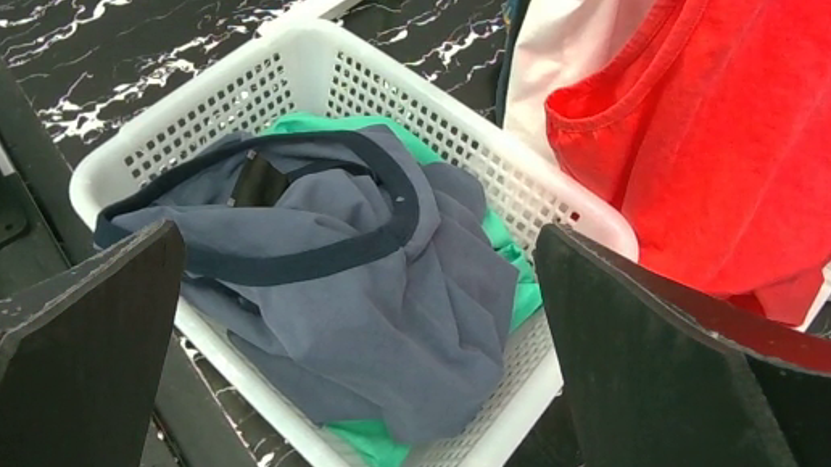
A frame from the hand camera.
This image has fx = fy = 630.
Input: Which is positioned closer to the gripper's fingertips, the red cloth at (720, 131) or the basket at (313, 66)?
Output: red cloth
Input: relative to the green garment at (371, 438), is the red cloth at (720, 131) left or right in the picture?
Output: right
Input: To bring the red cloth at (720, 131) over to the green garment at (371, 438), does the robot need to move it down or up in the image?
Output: down
